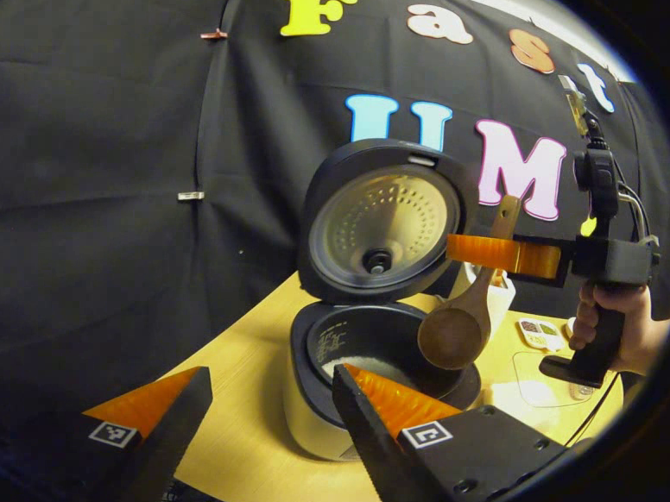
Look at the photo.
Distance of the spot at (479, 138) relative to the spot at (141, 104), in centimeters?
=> About 101.9 centimeters apart.
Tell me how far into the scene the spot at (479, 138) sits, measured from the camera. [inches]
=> That's 28.5 inches.
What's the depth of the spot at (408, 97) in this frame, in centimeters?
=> Depth: 73.3 centimeters.
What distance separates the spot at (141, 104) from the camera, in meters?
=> I'd say 0.524 meters.
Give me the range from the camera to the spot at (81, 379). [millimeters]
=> Its depth is about 446 millimeters.
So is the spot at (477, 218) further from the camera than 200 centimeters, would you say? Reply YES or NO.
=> NO.
